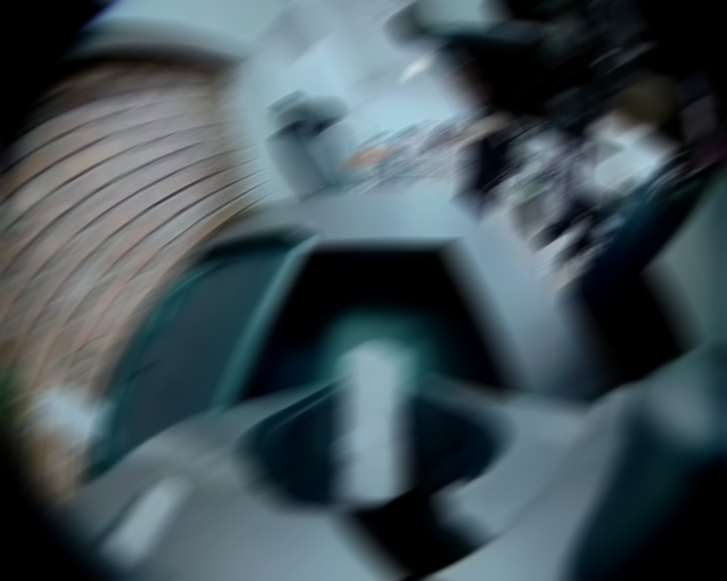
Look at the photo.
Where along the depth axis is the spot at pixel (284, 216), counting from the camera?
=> 400 mm
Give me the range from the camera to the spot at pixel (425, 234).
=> 250 mm
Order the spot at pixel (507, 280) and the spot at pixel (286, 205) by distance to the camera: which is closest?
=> the spot at pixel (507, 280)
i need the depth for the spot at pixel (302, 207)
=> 436 mm
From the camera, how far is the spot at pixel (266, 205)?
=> 540 mm
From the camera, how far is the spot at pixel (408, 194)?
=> 414 mm
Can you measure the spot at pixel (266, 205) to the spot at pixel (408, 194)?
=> 504 mm
